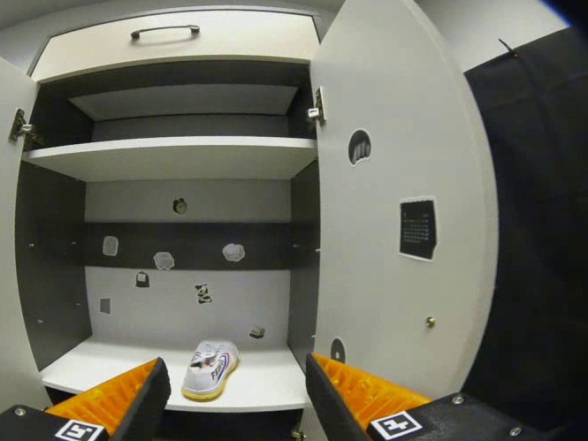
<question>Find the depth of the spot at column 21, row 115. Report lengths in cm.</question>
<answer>About 26.3 cm.</answer>
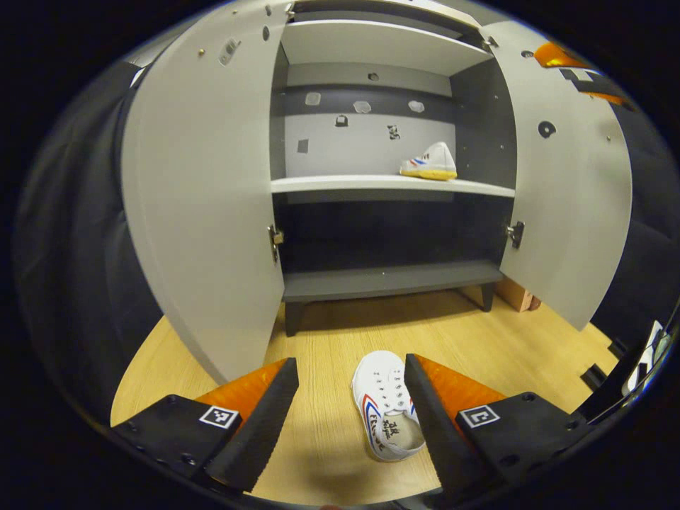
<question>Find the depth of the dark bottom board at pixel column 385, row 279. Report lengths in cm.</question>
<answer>About 40.9 cm.</answer>
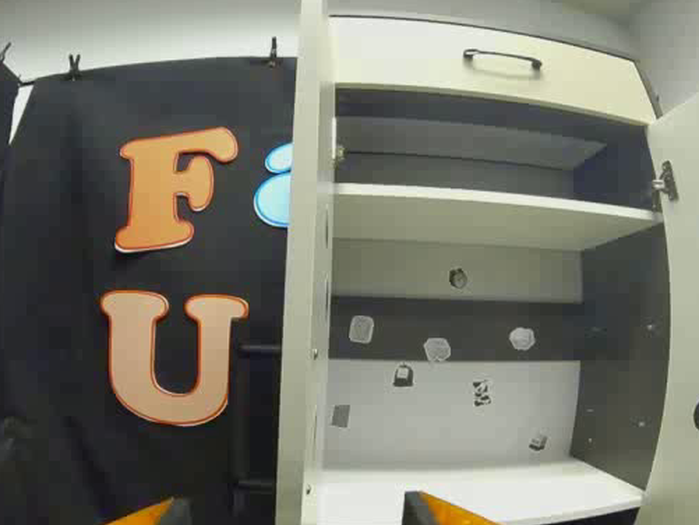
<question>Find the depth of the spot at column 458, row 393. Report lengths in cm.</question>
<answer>About 77.5 cm.</answer>
